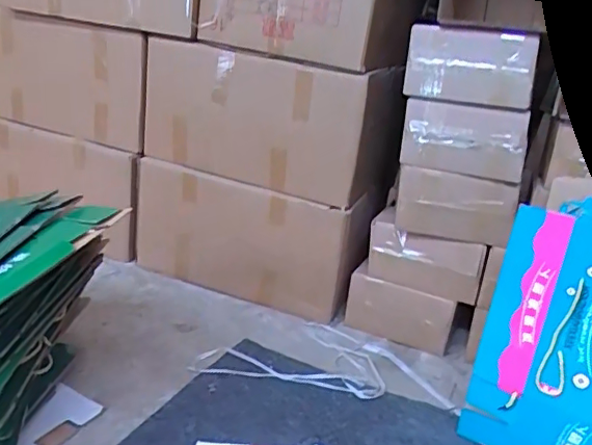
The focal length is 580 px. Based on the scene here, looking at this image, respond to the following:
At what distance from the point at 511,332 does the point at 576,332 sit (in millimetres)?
109

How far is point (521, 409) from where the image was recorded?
107.5cm

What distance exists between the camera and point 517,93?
1190mm

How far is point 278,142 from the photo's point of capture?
1390 millimetres

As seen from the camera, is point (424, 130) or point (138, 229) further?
point (138, 229)

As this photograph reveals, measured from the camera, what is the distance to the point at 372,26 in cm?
120.1

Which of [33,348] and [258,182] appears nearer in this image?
[33,348]

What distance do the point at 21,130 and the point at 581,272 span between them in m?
1.636

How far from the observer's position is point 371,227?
4.755ft

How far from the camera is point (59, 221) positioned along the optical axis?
3.091ft

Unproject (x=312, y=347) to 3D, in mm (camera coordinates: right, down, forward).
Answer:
(40, 309, 1437)

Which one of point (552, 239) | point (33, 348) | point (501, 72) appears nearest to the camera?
point (33, 348)

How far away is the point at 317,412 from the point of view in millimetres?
1167

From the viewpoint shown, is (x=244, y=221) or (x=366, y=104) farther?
(x=244, y=221)

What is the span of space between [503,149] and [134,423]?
36.53 inches

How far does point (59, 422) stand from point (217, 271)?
0.677 metres

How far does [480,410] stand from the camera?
1.122 metres

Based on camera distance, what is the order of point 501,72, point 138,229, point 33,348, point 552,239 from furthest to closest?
point 138,229 > point 501,72 > point 552,239 > point 33,348

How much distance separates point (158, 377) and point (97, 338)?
7.52 inches

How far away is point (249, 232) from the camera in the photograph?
5.175ft

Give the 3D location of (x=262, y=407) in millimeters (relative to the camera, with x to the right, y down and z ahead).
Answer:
(-67, 367, 1159)

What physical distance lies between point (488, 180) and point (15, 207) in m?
0.952

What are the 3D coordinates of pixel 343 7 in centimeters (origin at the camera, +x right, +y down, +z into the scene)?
(9.8, -44.4, 120.4)
